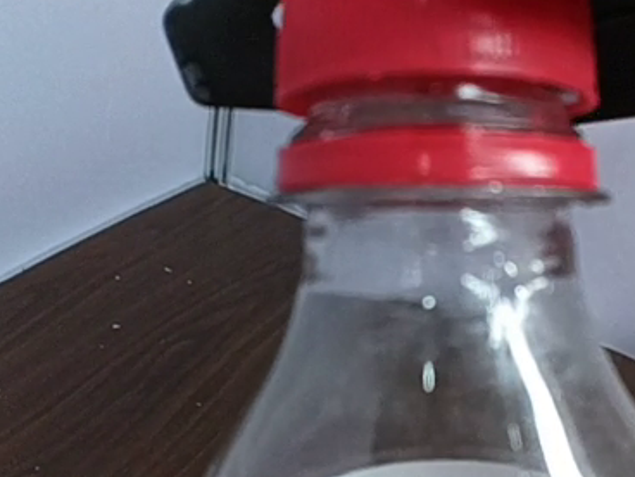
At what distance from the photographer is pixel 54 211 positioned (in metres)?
0.669

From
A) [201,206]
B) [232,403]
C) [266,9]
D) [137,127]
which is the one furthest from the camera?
[201,206]

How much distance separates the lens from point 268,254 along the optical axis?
0.709 meters

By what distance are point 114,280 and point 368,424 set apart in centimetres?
61.6

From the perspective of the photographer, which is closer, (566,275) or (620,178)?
(566,275)

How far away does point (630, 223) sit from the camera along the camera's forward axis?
2.071ft

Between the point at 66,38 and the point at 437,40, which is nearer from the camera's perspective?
the point at 437,40

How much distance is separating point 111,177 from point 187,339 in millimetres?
296

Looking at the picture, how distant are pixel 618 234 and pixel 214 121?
602mm

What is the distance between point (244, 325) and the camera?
22.96 inches

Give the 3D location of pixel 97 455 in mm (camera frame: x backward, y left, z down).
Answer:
(-416, 179, 162)

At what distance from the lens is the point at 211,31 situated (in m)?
0.074

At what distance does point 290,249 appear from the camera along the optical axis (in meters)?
0.726

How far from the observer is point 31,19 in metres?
0.554

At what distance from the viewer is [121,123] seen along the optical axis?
0.725 metres

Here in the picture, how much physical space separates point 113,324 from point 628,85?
1.782ft

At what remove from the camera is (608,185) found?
0.632 metres

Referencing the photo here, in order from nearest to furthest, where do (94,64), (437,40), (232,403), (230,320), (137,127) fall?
(437,40)
(232,403)
(230,320)
(94,64)
(137,127)

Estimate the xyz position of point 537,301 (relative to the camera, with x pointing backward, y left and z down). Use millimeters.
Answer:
(-54, -22, 6)

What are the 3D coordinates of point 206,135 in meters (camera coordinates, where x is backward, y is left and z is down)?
(-0.889, 0.174, -0.160)

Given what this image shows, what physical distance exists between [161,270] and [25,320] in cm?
16.8

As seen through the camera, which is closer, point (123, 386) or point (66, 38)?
point (123, 386)
